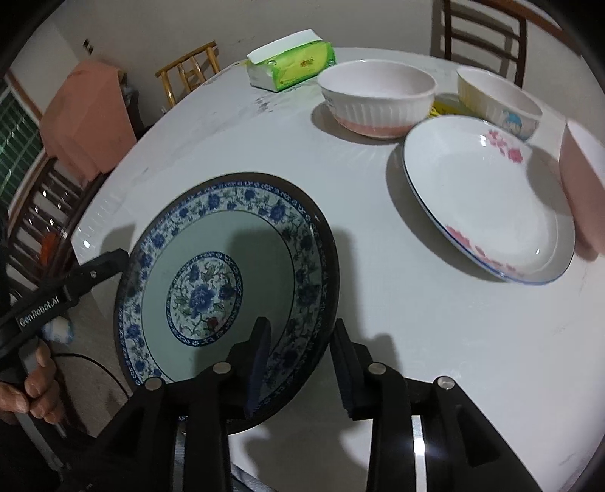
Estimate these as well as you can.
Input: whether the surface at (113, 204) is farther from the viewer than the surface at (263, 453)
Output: yes
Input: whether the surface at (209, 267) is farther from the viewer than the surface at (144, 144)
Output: no
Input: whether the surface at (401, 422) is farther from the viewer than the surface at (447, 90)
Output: no
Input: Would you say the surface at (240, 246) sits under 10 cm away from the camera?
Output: no
